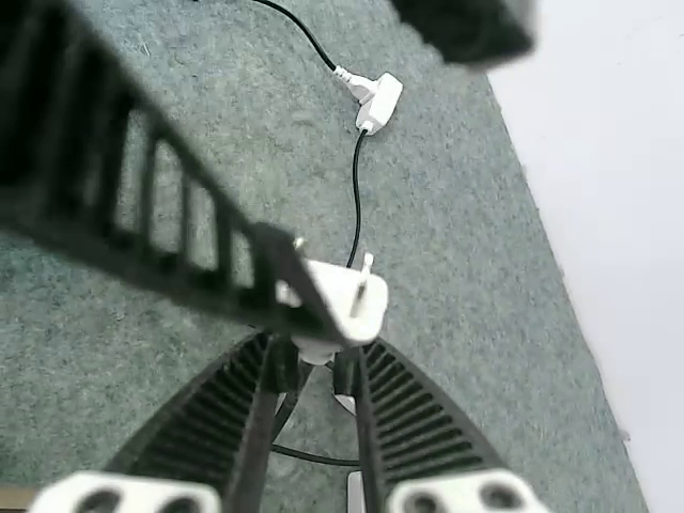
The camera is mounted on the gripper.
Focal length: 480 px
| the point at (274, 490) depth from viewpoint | 0.323 meters |
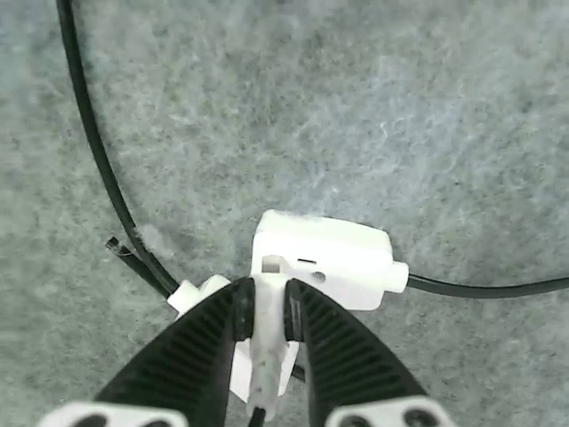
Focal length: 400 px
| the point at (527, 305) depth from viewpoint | 0.193 meters |
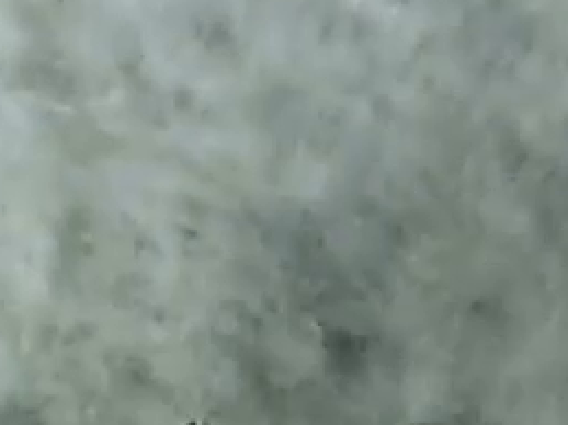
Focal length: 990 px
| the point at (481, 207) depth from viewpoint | 0.118 meters |
